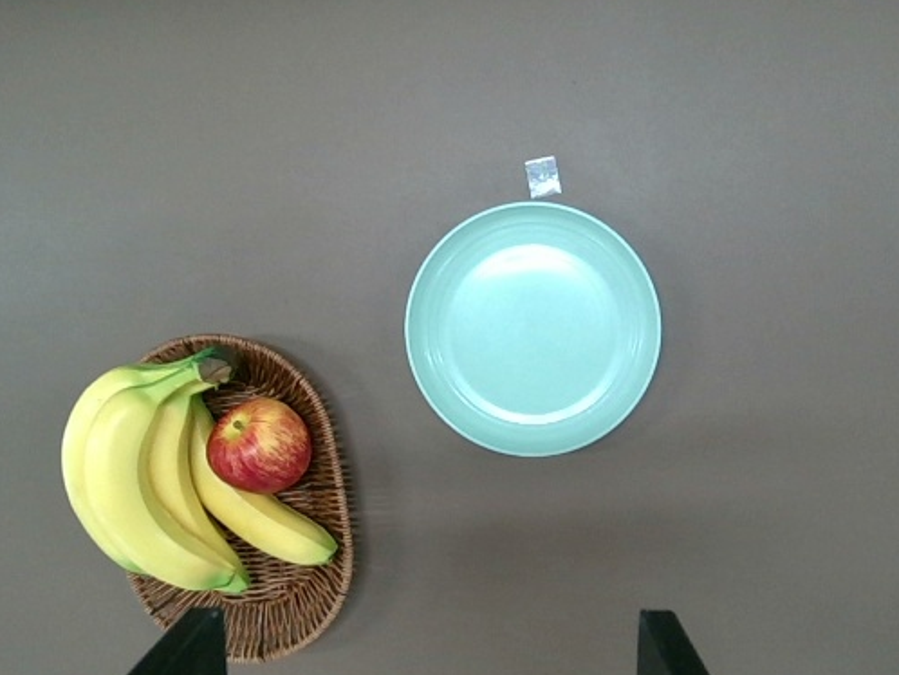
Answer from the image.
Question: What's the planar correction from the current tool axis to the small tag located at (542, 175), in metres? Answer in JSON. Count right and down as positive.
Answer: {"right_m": 0.06, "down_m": -0.17}

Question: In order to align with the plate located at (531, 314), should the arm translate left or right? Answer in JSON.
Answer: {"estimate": "right"}

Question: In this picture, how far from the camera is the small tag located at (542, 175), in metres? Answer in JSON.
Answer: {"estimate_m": 0.55}

